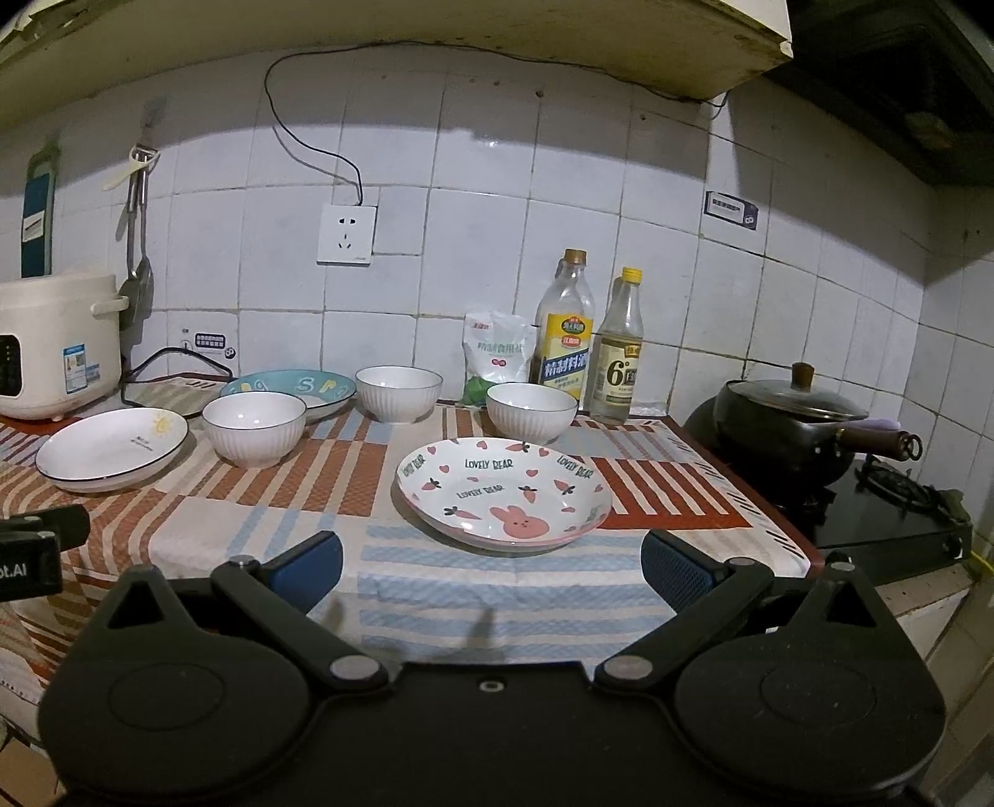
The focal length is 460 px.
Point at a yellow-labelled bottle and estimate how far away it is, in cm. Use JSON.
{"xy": [619, 342], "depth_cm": 67.8}
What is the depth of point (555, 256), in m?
0.686
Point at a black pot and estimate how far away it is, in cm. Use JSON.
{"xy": [795, 432], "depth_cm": 54.1}
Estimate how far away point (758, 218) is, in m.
0.679
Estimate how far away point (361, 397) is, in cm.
58.5
